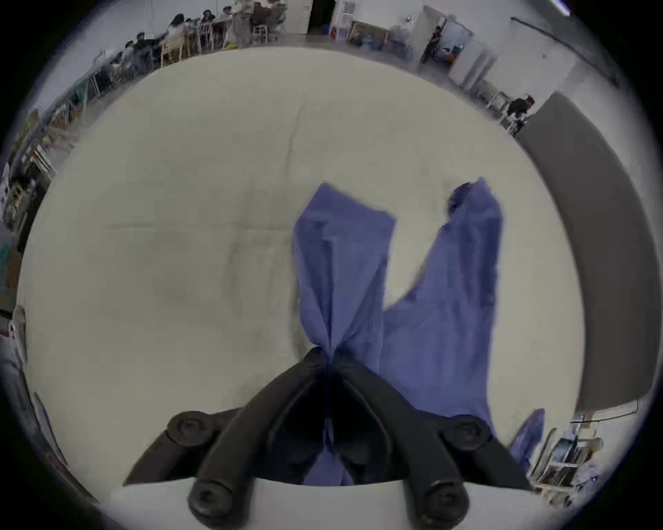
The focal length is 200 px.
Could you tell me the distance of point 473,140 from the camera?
356 mm
